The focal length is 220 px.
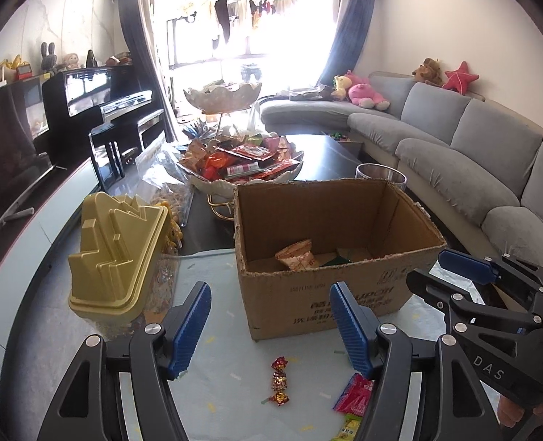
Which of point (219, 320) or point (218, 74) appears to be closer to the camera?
point (219, 320)

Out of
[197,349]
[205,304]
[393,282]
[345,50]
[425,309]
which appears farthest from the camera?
[345,50]

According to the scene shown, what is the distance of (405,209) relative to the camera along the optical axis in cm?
27.6

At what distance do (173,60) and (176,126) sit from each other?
199.8cm

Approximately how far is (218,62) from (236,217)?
4190 mm

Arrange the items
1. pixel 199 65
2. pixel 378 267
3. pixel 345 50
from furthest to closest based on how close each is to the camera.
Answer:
pixel 199 65 > pixel 345 50 > pixel 378 267

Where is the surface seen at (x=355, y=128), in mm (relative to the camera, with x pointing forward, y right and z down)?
(1579, 666, -734)

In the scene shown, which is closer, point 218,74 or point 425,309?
point 425,309

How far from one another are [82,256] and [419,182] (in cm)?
133.3

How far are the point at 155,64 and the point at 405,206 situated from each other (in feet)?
8.84

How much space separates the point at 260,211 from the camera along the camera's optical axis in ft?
1.02

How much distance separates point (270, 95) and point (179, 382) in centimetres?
238.2

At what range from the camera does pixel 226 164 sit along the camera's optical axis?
46.2cm

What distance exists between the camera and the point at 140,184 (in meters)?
0.39

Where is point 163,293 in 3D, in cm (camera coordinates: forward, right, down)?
(28.3, -15.6, 10.5)

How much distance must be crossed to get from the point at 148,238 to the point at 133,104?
190.0 cm

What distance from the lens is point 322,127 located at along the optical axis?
1.74 meters

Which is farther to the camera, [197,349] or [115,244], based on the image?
[197,349]

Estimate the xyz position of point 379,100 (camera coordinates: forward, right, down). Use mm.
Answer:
(1804, 1078, -1204)

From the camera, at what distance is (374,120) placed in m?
1.39

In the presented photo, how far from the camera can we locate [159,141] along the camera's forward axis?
0.48 m

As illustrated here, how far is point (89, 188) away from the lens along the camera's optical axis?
112.6cm

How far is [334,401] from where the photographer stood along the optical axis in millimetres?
194
